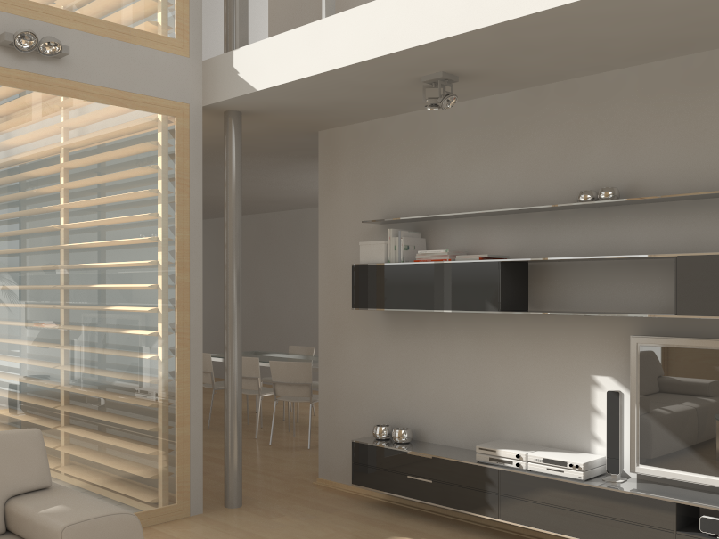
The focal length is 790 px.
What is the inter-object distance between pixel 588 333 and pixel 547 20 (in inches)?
70.1

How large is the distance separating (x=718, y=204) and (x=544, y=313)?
103 centimetres

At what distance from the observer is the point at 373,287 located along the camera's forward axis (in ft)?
17.2

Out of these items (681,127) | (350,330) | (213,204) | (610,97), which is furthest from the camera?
(213,204)

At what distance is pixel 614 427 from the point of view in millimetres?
4228

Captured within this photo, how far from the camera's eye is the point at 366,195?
5717mm

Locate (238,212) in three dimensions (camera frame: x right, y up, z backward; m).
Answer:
(-0.82, 0.39, -5.38)

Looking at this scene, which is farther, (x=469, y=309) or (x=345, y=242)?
(x=345, y=242)

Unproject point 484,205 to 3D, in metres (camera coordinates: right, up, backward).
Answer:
(0.79, 0.40, -5.01)

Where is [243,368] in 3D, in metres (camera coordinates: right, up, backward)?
(-1.17, -1.00, -7.96)

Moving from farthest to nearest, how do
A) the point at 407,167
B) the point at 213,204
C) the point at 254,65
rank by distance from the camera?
the point at 213,204, the point at 407,167, the point at 254,65

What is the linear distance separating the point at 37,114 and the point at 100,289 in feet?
3.47

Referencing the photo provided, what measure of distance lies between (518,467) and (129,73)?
10.9 ft

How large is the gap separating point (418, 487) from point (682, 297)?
2047mm

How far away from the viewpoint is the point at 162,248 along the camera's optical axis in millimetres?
5016

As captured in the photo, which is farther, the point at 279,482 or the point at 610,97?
the point at 279,482

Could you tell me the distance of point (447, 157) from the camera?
5218 mm

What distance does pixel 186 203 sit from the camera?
5.15 m

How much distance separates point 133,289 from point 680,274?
10.2 feet

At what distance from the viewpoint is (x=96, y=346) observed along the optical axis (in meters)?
4.67

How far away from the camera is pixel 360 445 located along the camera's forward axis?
17.4 ft

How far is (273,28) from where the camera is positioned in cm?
648

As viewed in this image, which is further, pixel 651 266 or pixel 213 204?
pixel 213 204
